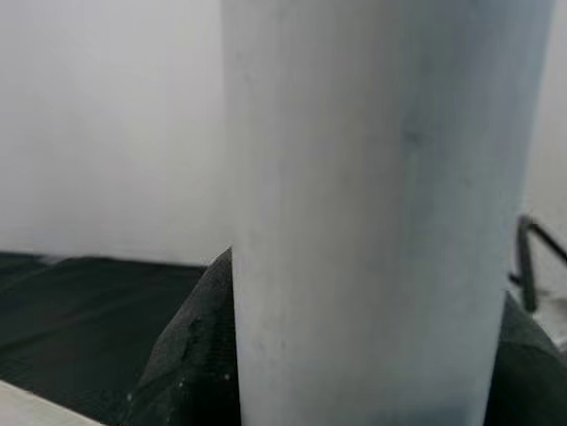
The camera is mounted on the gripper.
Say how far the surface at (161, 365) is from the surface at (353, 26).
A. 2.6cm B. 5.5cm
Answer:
B. 5.5cm
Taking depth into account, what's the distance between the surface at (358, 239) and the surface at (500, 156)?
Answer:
2.3cm.
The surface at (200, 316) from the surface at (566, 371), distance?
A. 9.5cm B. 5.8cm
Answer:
B. 5.8cm
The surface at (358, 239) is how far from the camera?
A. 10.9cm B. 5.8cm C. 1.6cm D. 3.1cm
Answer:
B. 5.8cm
